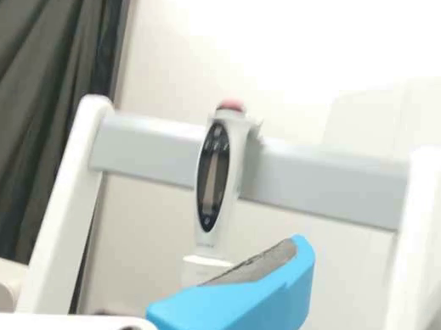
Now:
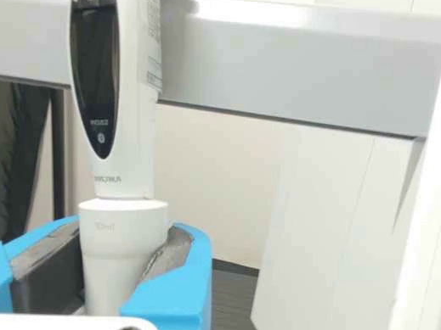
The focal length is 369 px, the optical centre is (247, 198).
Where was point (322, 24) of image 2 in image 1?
[338, 163]
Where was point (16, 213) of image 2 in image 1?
hidden
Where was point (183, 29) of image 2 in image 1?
[257, 158]
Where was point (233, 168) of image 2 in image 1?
[246, 249]
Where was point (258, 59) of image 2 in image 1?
[300, 179]
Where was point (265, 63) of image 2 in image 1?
[304, 181]
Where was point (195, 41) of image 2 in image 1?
[263, 165]
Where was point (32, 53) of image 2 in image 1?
[160, 164]
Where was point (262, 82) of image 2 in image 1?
[302, 192]
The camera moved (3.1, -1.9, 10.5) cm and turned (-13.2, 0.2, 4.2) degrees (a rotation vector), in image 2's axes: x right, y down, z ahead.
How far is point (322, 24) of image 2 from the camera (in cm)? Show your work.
Same point in image 1: (338, 163)
Lens distortion: small
Without the rotation = (338, 163) rotated by (13.2, -0.2, -4.2) degrees = (335, 67)
Shift in y = 67 − 24 = 43 px
Pixels from centre = 67 − 198 = -131 px
Depth = (focal length × move down − pixels from centre × move ahead) ÷ shift = (369 × (-1.9) − (-131) × 10.5) ÷ 43 = (-701.1 − (-1375.5)) ÷ 43 = 674.4 ÷ 43 = 15.7 cm
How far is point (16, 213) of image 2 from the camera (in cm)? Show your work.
Same point in image 1: hidden, so can't triangulate
Depth ≈ 109.9 cm
